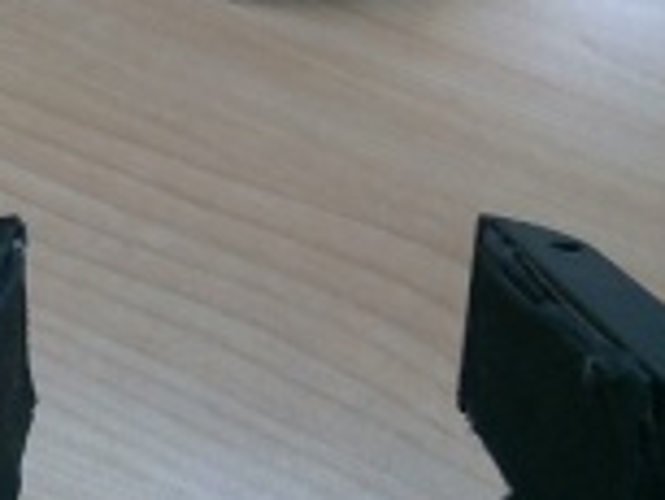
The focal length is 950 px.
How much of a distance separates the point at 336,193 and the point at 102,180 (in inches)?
2.38

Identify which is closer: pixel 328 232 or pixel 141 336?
pixel 141 336

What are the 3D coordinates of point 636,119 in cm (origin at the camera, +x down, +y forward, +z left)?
(-3.6, 27.9, -8.2)

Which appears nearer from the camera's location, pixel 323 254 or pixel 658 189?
pixel 323 254

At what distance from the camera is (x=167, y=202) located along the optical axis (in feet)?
0.775

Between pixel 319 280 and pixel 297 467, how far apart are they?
0.048m

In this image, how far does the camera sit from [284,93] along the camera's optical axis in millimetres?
266

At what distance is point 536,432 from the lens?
0.089m

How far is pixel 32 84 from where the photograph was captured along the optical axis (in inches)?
9.99

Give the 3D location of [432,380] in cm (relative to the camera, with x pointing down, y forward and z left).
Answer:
(2.9, 21.8, -2.1)

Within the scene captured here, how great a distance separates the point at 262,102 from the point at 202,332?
0.253 ft

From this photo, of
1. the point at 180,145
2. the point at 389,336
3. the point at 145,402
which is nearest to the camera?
the point at 145,402

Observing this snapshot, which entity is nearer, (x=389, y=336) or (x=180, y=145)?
(x=389, y=336)

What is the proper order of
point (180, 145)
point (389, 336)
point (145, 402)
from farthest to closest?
point (180, 145) > point (389, 336) > point (145, 402)

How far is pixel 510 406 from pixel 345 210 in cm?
15.3

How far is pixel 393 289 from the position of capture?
0.231 metres

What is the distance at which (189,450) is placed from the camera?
19.7 cm

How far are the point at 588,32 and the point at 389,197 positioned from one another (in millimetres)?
97

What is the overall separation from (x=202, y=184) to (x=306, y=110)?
0.040 meters

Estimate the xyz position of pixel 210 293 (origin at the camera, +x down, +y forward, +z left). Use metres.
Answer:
(0.010, 0.222, 0.029)

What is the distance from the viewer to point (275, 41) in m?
0.279

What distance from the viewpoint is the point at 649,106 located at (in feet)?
0.930

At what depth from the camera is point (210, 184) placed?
0.242 m
